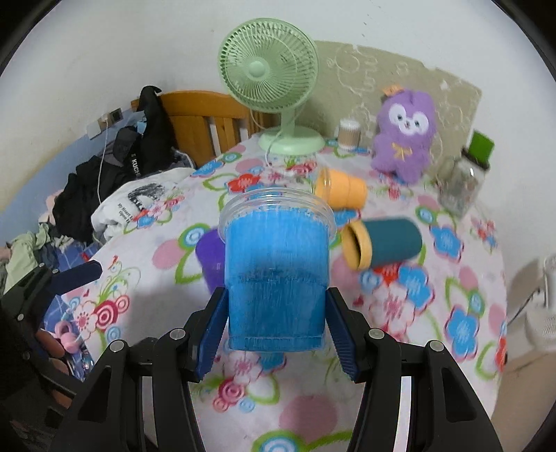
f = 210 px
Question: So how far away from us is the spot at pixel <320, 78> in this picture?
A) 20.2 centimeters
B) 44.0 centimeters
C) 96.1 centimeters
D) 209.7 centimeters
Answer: B

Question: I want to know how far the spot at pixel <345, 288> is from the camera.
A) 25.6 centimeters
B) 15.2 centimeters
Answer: A

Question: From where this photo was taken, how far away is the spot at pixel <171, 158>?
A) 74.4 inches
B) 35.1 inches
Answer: B

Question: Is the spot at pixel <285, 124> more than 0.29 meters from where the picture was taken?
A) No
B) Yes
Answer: B

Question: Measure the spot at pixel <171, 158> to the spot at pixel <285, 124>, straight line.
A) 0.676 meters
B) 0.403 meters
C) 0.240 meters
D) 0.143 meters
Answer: A

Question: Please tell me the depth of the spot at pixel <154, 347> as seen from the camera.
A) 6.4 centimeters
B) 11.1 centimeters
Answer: A

